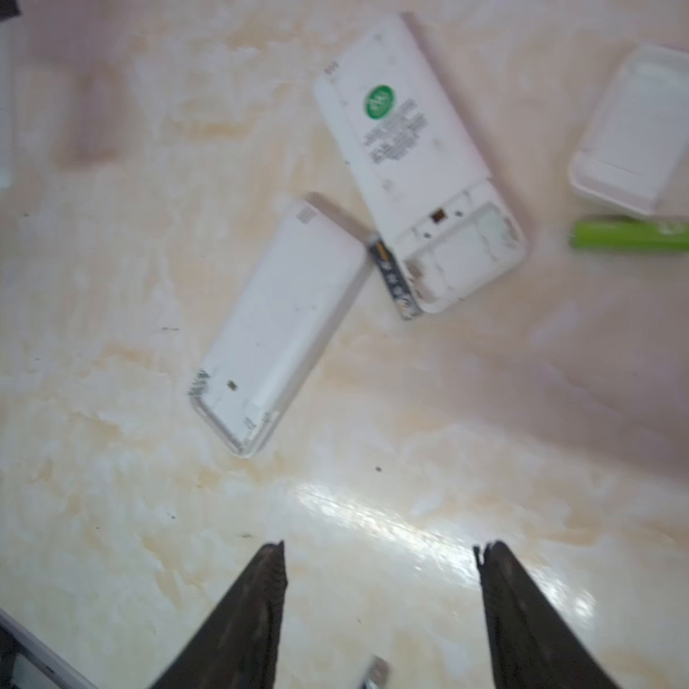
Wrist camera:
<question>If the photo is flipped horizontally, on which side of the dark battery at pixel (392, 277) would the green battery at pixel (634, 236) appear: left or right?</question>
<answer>left</answer>
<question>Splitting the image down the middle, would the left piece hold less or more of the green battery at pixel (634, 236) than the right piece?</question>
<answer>less</answer>
